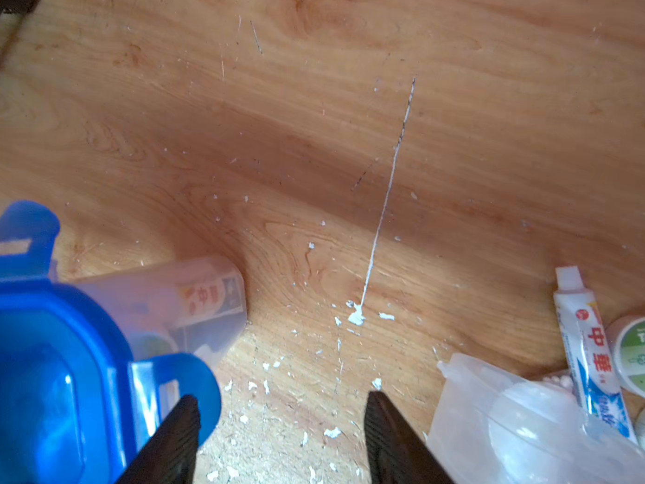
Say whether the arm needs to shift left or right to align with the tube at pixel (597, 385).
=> Right
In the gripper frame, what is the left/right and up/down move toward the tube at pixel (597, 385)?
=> Right by 18.5 centimeters, down by 7.0 centimeters
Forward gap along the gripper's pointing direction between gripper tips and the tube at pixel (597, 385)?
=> 6.6 centimeters
